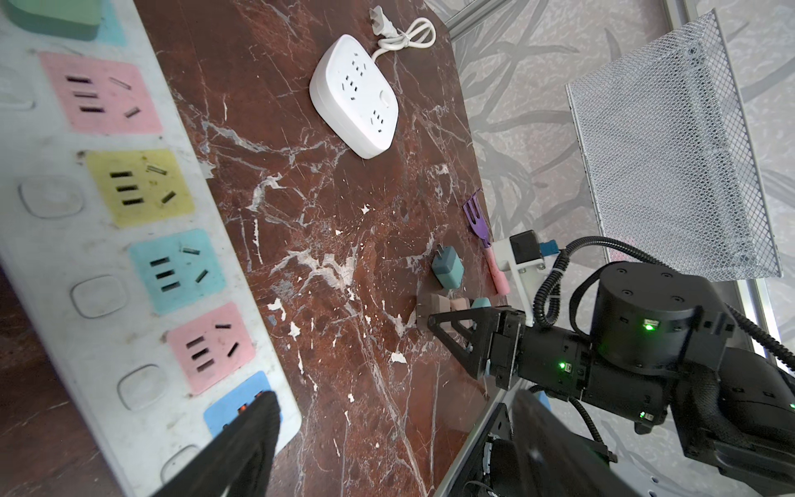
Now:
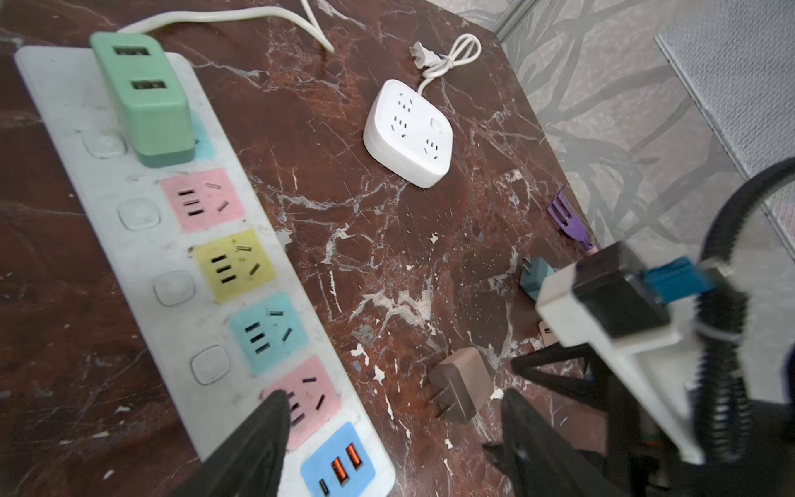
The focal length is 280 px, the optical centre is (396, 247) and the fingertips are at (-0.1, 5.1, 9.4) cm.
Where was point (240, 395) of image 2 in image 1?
[137, 334]
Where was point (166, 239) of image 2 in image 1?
[44, 132]
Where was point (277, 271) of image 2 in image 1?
[196, 205]
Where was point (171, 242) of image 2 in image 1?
[51, 137]
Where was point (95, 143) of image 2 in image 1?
out of view
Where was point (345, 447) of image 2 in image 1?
[254, 394]
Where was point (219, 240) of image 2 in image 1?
[124, 152]
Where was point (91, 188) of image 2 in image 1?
out of view
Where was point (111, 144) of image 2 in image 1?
out of view
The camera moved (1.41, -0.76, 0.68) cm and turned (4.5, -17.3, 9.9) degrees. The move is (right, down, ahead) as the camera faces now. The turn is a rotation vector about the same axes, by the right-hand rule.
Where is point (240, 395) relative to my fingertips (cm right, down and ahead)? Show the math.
Match in image 1: (137, 334)
Lens distortion: small
With the camera's turn undone = (137, 334) rotated by (-4.5, 17.3, -9.9) degrees = (274, 370)
Disparity in x = 274 - 240 = 34 px
Pixels from centre = 274 - 396 = -122 px
Depth = (focal length * move right - pixels from centre * move ahead) / disparity = (280 * 1.41 - (-122) * 0.68) / 34 = (394.8 - (-82.96)) / 34 = 477.76 / 34 = 14.1 cm
Right of the camera ≈ -7.9 cm
Down from the camera ≈ 7.0 cm
From the fingertips = (right, down, depth) - fingertips = (-7.9, 7.0, 14.1) - (-0.1, 5.1, 9.4) = (-7.8, 1.9, 4.7) cm
If I closed now, would that point be between the fingertips? no
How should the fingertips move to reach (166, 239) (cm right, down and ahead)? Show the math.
Match in image 1: (44, 132)
Lens distortion: small
With the camera's turn undone = (44, 132) rotated by (-4.5, 17.3, -9.9) degrees = (201, 221)
Disparity in x = 201 - 166 = 35 px
Pixels from centre = 201 - 396 = -195 px
Depth = (focal length * move right - pixels from centre * move ahead) / disparity = (280 * 1.41 - (-195) * 0.68) / 35 = (394.8 - (-132.6)) / 35 = 527.4 / 35 = 15.1 cm
Right of the camera = (x - centre x) * depth / focal length = (166 - 396) * 15.1 / 280 = -12.4 cm
Down from the camera = (y - centre y) * depth / focal length = (239 - 247) * 15.1 / 280 = -0.4 cm
From the fingertips = (right, down, depth) - fingertips = (-12.4, -0.4, 15.1) - (-0.1, 5.1, 9.4) = (-12.3, -5.5, 5.7) cm
If I closed now, would that point be between the fingertips? no
